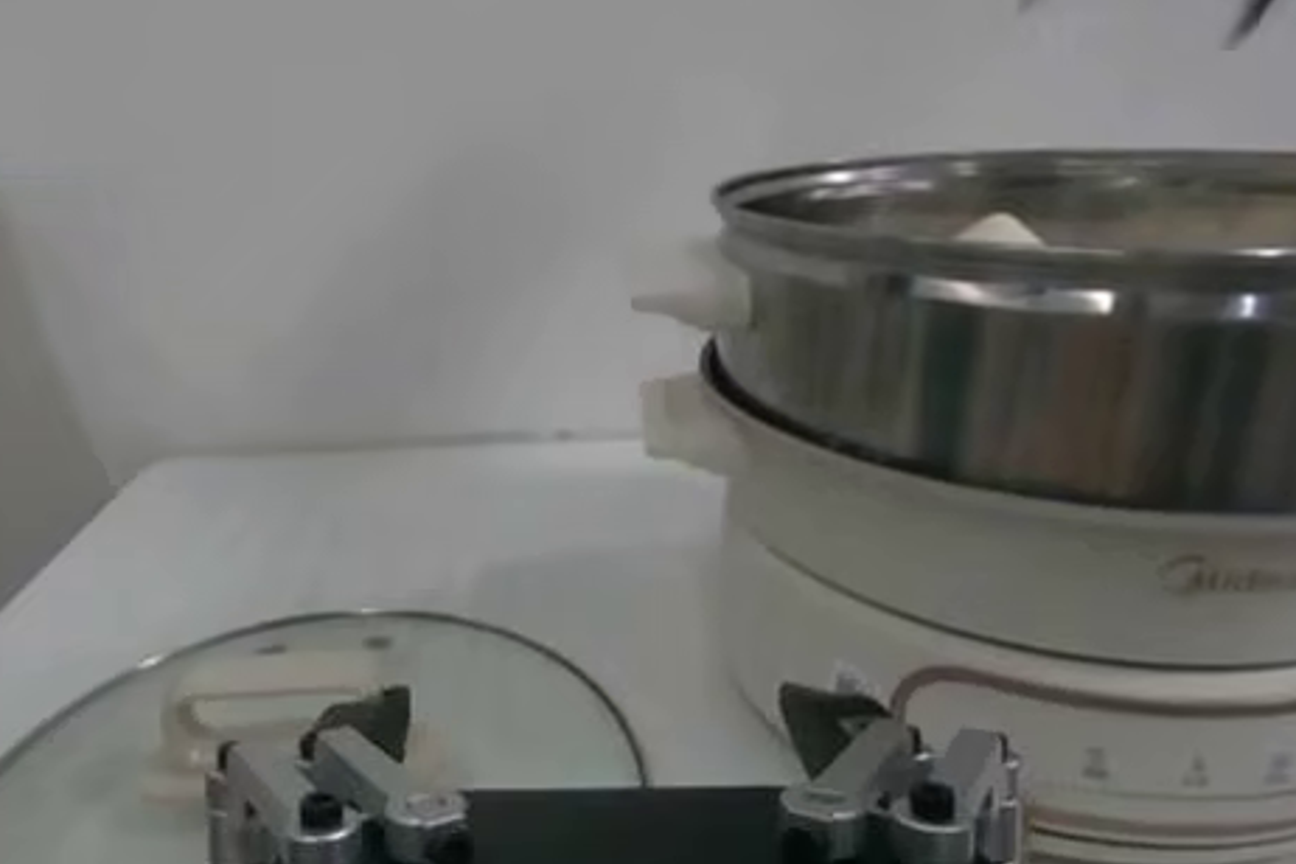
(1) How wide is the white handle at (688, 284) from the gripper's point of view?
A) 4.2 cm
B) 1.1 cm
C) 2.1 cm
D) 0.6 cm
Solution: A
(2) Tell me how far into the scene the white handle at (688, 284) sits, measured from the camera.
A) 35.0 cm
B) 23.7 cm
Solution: A
